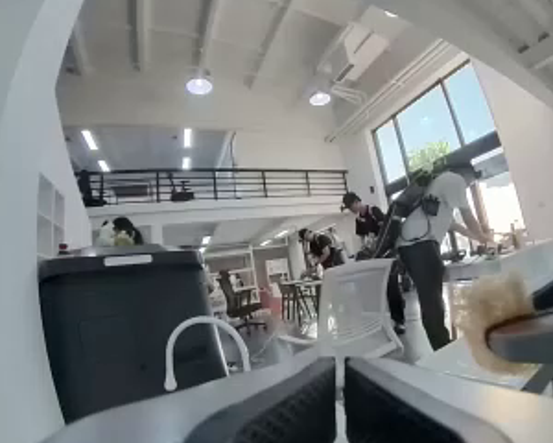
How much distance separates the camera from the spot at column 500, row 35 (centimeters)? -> 165.6
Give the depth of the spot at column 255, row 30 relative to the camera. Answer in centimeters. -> 502.6
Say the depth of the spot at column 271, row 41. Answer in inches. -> 204.4
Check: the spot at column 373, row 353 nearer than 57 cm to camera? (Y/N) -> N.
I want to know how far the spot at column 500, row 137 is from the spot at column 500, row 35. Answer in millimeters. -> 2473
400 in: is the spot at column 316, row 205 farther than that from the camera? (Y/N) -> N.
